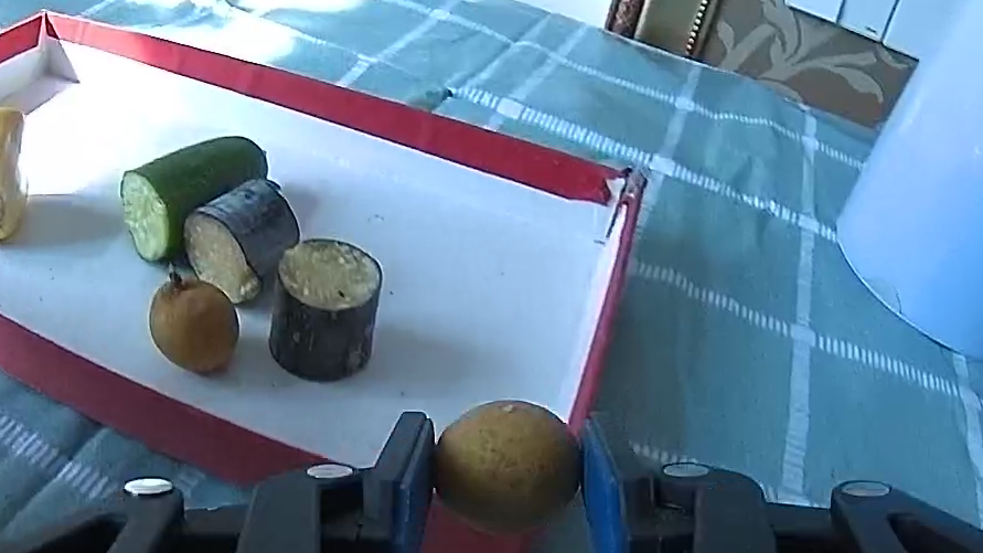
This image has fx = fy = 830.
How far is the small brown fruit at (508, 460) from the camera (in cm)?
14.5
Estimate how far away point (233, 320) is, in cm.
25.1
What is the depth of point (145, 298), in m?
0.27
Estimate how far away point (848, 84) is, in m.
0.63
